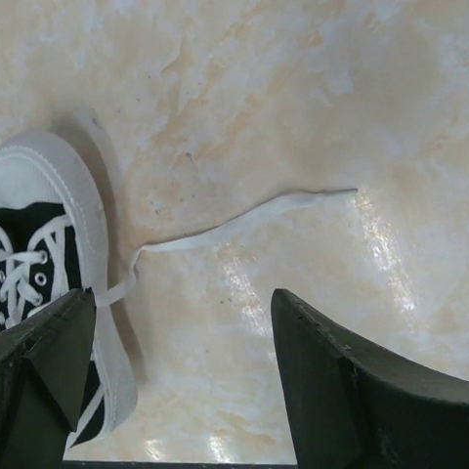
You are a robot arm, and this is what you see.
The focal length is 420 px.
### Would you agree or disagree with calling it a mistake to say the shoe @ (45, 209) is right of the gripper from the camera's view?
agree

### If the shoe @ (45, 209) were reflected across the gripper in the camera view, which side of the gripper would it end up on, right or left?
right

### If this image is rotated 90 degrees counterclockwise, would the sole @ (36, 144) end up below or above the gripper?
below

